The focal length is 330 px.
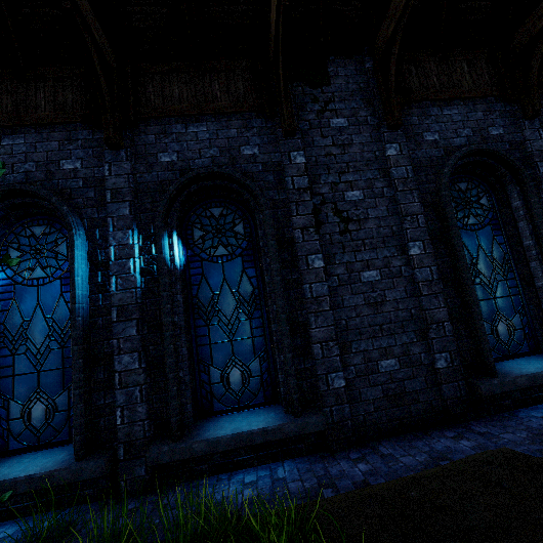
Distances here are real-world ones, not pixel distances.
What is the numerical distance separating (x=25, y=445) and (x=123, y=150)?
190 inches

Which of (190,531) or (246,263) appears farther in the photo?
(246,263)

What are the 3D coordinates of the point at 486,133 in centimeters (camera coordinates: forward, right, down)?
(625, 433, -278)

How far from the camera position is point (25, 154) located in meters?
5.68

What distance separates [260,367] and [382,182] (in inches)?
156

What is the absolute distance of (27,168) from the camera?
5.64m

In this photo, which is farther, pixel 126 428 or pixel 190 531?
pixel 126 428

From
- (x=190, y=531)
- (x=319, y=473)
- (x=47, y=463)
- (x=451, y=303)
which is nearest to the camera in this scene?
(x=190, y=531)

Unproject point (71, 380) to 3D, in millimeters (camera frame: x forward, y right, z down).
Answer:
(5454, -3141, 1710)

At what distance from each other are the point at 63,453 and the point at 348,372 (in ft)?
14.3

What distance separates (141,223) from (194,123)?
2.06 metres

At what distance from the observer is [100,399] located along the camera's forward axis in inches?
199

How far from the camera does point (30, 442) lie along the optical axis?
5270 millimetres

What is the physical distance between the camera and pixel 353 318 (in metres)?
5.45

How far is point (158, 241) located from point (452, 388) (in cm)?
529

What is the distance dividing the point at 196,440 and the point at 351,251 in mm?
3753

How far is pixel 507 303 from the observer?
6.04 m

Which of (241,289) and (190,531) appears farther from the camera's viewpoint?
(241,289)

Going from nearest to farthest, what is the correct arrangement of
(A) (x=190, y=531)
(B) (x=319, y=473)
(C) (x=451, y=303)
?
(A) (x=190, y=531) < (B) (x=319, y=473) < (C) (x=451, y=303)

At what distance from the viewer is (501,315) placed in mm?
5995

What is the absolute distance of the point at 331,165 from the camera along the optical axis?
5.94 metres

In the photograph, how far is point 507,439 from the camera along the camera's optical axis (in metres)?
4.31

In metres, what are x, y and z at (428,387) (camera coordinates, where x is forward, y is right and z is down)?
(5.30, 2.59, 1.91)
